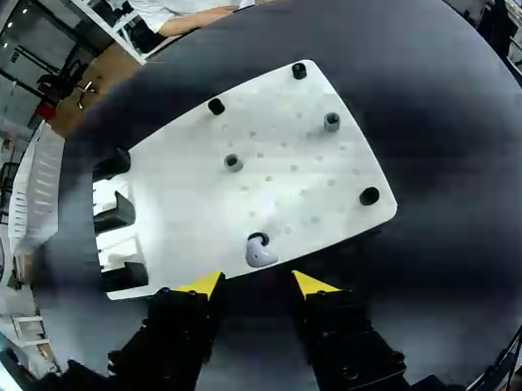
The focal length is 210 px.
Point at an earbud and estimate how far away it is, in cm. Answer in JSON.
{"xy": [260, 253], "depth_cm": 11.6}
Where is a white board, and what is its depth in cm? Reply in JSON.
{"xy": [294, 165], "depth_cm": 15.0}
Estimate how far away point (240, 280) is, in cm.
15.0
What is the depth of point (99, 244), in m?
0.191
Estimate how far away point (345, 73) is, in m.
0.162
